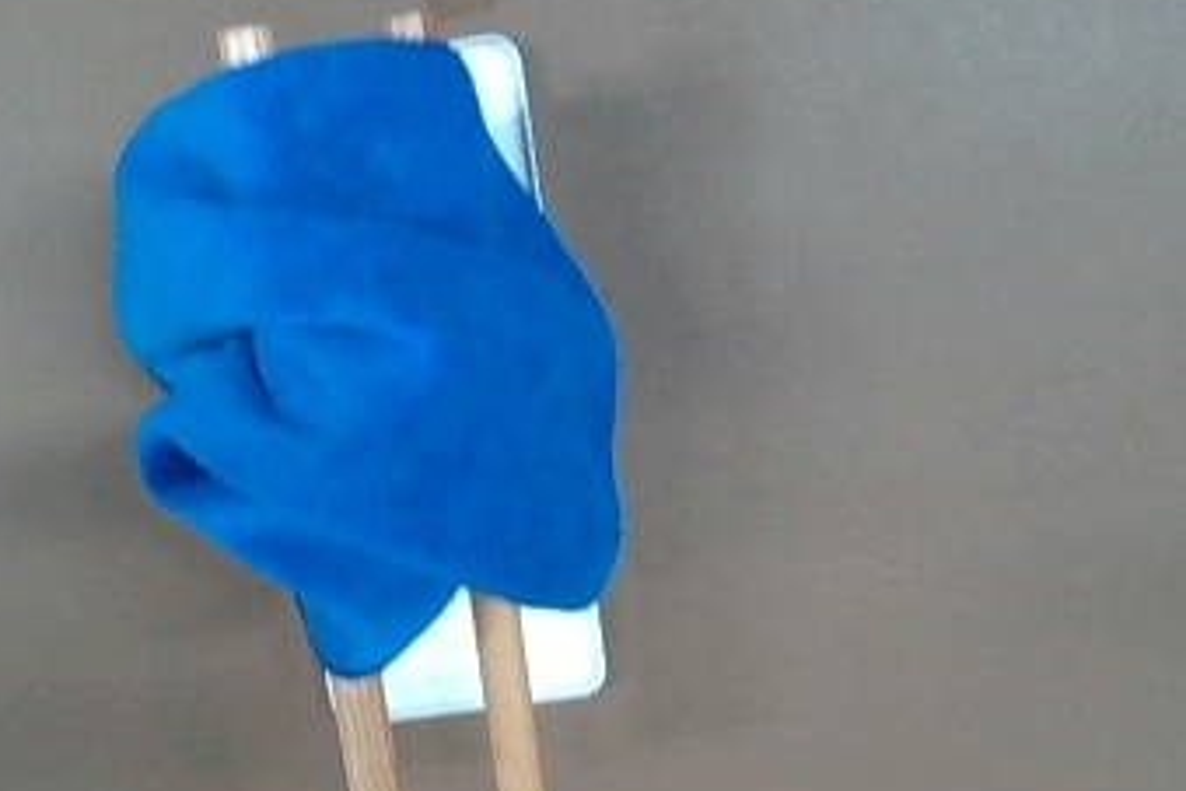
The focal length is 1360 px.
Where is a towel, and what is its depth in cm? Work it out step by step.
Position in the image: (362, 323)
Endpoints: (265, 62), (441, 608)
Apparent size = √((441 - 265)² + (608 - 62)²) = 574 px
Real size ≈ 15.1 cm
Depth = focal length × real size / apparent size = 1360 × 15.1 / 574 = 35.8 cm
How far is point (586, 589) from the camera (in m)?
0.43
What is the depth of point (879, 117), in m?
0.47
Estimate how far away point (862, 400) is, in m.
0.49
